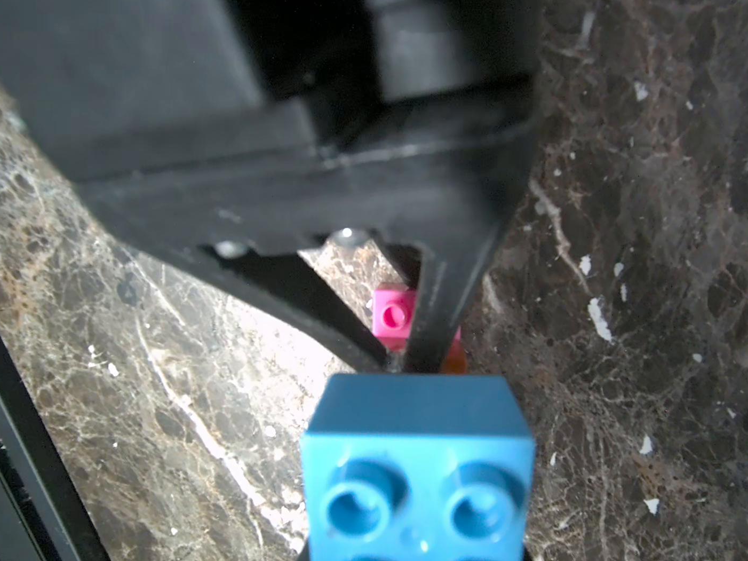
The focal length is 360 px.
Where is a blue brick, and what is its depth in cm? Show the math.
Pixel: (418, 448)
Edge pixels: (305, 497), (528, 497)
Size in pixels = 528 - 305 = 223 px
Actual size ≈ 3.2 cm
Depth = focal length × actual size / size in pixels = 360 × 3.2 / 223 = 5.2 cm
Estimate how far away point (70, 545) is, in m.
0.173
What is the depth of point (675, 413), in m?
0.154
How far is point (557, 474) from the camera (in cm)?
16.1
